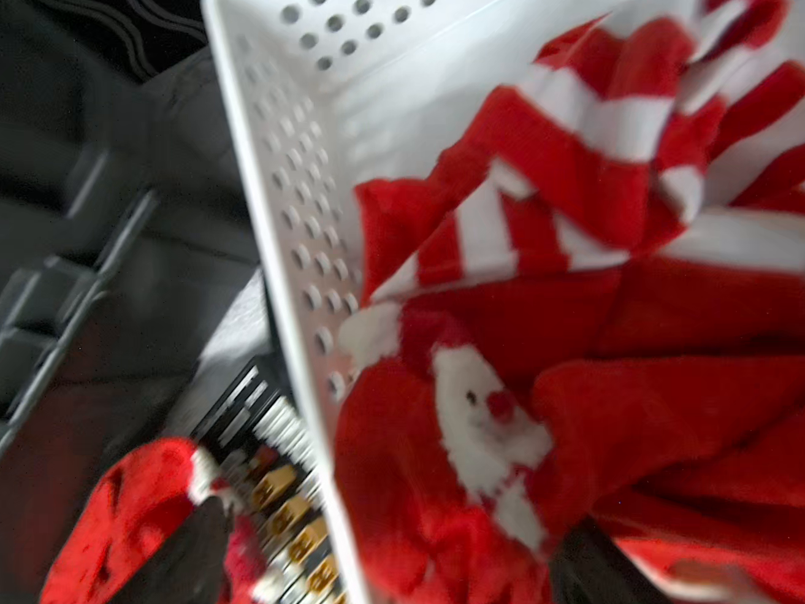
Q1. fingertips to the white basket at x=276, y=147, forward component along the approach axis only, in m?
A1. 0.10 m

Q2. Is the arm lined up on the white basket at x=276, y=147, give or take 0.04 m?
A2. nope

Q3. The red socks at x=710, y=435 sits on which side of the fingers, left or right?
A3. right

